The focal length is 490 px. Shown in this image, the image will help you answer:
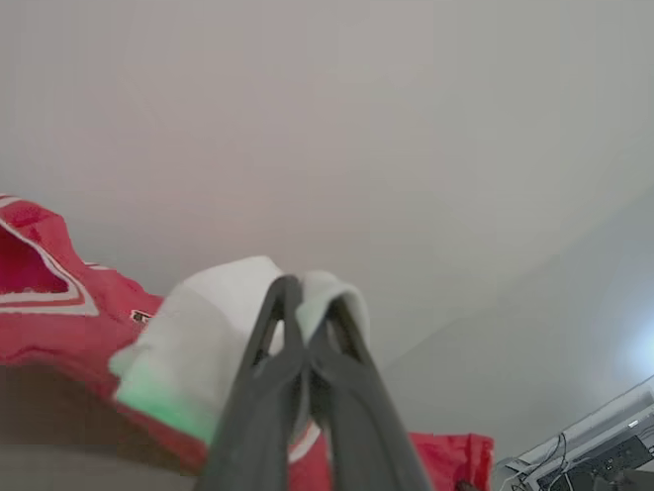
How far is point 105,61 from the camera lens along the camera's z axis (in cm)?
36.0

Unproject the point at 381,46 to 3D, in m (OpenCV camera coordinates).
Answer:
(0.046, -0.170, 0.408)

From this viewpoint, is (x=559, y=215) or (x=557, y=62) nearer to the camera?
(x=557, y=62)

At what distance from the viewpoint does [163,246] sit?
1.637ft

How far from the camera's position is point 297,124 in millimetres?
446

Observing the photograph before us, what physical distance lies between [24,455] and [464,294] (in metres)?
0.601

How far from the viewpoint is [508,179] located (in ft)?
1.865

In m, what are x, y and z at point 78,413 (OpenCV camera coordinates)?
(-0.122, 0.082, 0.237)

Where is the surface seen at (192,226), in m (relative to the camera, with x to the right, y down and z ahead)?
(-0.138, -0.020, 0.493)

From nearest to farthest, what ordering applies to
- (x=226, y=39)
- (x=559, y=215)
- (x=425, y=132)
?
(x=226, y=39)
(x=425, y=132)
(x=559, y=215)

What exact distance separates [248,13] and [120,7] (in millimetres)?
93

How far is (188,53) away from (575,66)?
371 millimetres

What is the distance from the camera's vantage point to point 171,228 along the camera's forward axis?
0.487 meters

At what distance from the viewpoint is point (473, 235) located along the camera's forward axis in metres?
0.619

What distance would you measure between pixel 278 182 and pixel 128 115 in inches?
6.13

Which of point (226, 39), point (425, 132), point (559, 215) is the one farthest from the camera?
point (559, 215)

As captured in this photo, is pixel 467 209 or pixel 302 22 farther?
pixel 467 209

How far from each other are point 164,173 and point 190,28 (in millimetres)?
138

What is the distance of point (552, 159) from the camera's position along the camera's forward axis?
564mm

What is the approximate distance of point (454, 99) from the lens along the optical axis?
0.470m

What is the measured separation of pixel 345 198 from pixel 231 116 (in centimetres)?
15.9

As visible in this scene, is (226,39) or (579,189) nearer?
(226,39)

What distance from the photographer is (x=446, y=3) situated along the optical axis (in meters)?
0.393
